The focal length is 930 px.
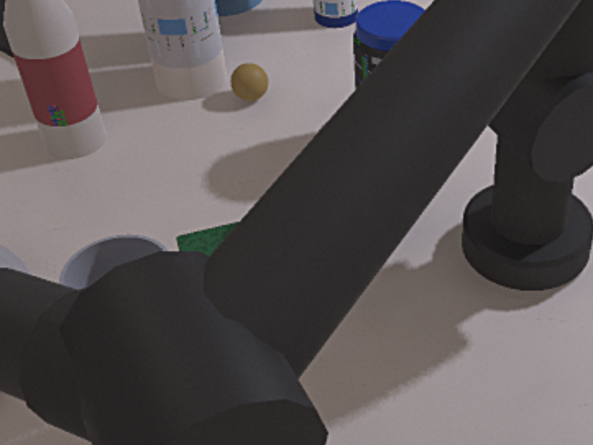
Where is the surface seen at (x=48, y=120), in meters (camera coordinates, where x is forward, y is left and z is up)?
(0.928, 0.233, 0.097)

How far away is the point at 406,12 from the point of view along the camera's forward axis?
0.858 metres

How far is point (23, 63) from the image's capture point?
2.915 feet

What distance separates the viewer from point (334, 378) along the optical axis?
0.725m

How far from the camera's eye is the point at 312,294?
0.414m

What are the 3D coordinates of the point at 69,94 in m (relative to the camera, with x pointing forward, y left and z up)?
(0.911, 0.209, 0.120)

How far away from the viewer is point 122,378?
38.0 cm

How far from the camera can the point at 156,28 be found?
0.967 metres

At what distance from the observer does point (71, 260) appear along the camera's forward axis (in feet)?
2.417

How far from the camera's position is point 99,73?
1.070m

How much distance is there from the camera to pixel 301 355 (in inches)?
16.30
